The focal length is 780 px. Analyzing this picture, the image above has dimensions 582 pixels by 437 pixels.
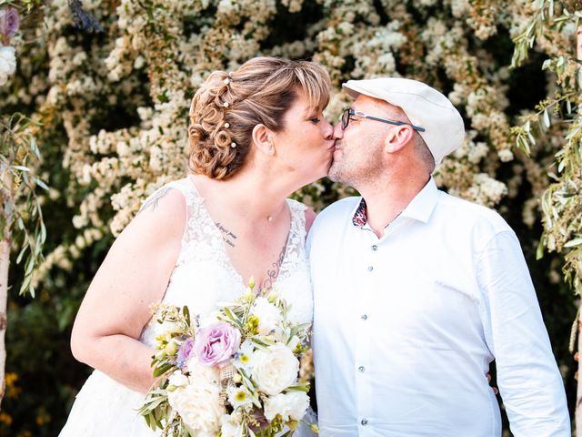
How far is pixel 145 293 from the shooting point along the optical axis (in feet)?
8.69

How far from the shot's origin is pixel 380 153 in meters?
2.71

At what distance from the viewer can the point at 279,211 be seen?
3133 millimetres

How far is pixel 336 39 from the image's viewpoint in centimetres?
394

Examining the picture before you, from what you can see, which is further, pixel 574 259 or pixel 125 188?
pixel 125 188

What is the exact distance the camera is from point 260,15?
3918 millimetres

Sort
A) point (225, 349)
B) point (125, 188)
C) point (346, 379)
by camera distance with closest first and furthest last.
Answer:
point (225, 349)
point (346, 379)
point (125, 188)

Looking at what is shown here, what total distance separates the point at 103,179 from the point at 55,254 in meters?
0.75

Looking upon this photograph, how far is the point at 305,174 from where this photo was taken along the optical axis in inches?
115

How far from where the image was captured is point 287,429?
2.55 meters

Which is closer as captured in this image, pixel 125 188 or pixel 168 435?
pixel 168 435

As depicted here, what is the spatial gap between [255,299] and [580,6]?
68.7 inches

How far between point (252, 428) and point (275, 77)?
127cm

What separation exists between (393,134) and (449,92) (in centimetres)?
185

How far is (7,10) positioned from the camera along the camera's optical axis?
9.97 ft

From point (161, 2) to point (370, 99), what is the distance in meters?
1.45

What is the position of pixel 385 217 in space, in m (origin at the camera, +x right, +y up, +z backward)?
(0.33, 0.00, -2.72)

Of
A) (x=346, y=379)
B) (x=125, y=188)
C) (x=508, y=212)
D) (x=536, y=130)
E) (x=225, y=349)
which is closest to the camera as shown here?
(x=225, y=349)

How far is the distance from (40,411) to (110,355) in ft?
14.2

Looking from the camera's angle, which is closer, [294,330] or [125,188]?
[294,330]

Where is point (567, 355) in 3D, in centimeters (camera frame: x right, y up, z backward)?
(164, -81, -462)

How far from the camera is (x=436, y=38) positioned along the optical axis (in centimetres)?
409

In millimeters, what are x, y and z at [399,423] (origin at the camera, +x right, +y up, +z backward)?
(352, -664, -2525)
